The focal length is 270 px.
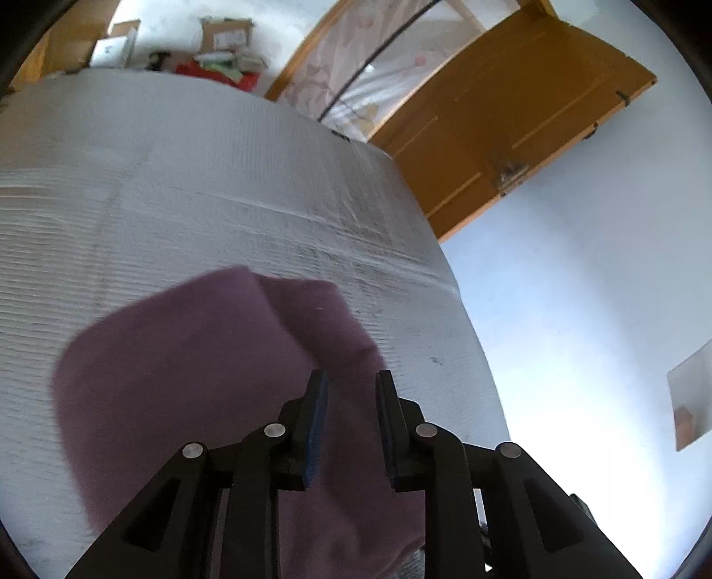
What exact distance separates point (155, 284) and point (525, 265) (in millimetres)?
1296

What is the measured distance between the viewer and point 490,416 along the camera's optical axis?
0.347 meters

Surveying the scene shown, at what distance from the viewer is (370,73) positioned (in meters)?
1.206

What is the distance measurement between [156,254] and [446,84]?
67.76 inches

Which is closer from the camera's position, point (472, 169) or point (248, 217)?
point (248, 217)

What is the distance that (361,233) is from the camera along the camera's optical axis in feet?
1.145

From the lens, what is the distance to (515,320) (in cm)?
110.3

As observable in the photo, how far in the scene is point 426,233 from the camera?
1.612 feet

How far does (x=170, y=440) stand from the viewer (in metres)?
0.106

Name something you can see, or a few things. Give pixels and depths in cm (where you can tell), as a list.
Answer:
- purple cloth [187,356]
- silver mat [200,187]: 22.0 cm
- wooden door [512,116]: 85.1 cm

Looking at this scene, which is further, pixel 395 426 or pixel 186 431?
pixel 186 431

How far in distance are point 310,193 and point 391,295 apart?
0.163 meters

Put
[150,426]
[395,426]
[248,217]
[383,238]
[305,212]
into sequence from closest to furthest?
[395,426] < [150,426] < [248,217] < [305,212] < [383,238]

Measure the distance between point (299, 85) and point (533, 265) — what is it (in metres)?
1.550

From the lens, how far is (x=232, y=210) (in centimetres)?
23.4

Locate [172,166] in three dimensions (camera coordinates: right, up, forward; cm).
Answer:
(-18.6, 14.2, 20.6)

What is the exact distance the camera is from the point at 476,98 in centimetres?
98.9

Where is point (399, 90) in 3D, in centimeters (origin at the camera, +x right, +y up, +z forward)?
(28.7, 139.7, 135.5)
